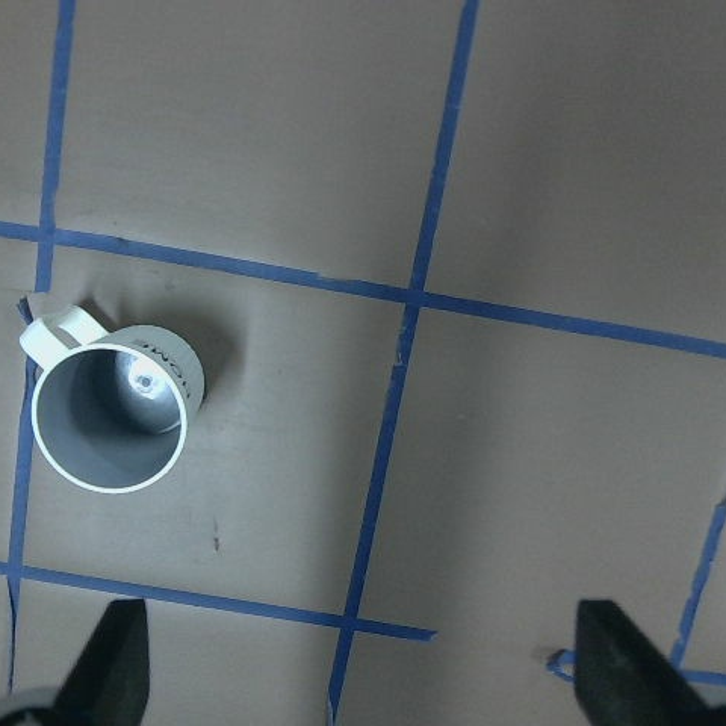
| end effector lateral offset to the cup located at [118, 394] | Left: 5 in |
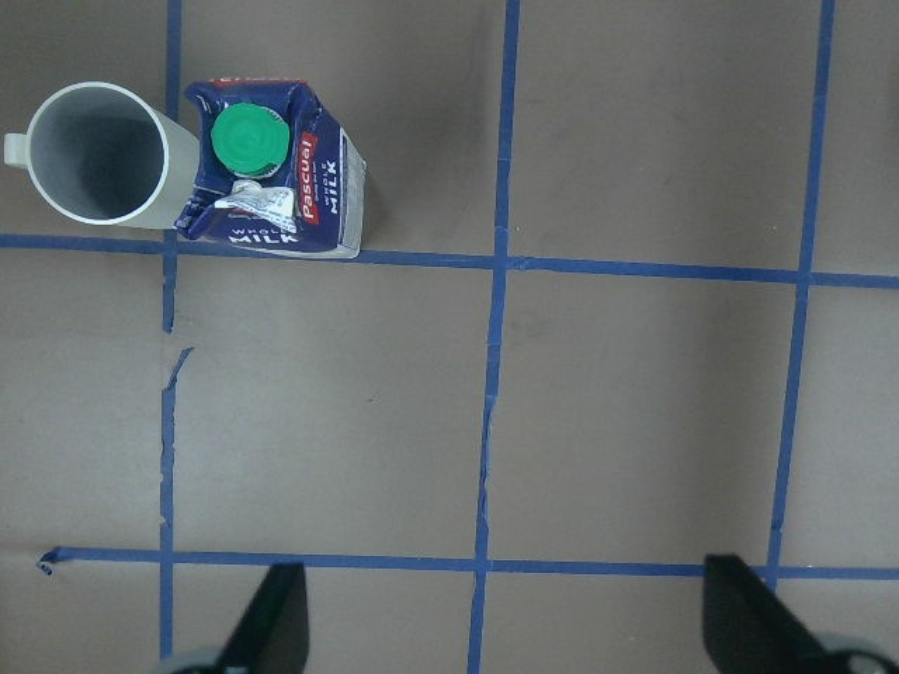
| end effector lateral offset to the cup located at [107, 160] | Left: 10 in |
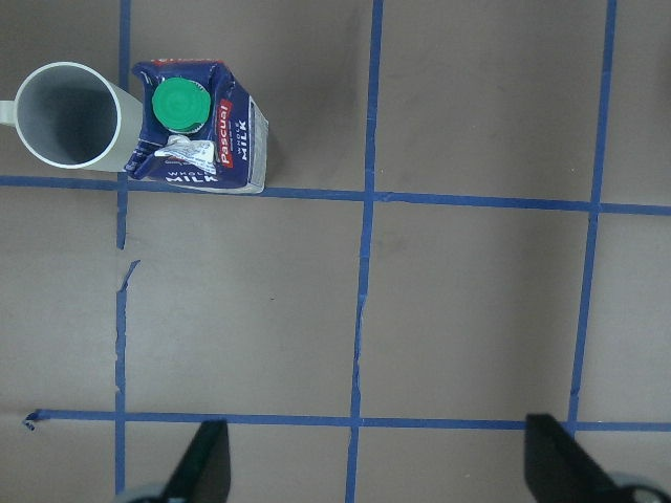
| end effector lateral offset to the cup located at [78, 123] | Left: 10 in |
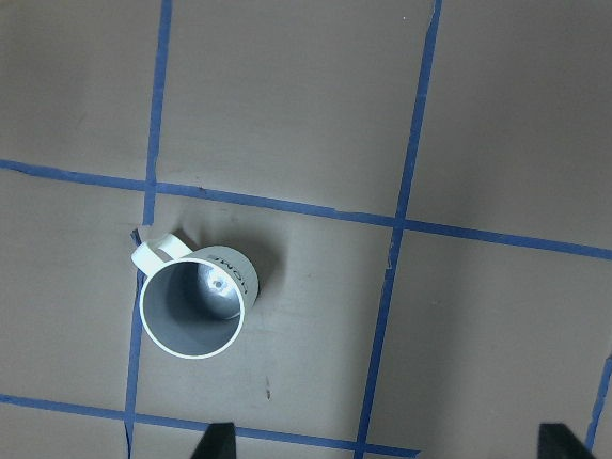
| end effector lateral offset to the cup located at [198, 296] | Left: 6 in |
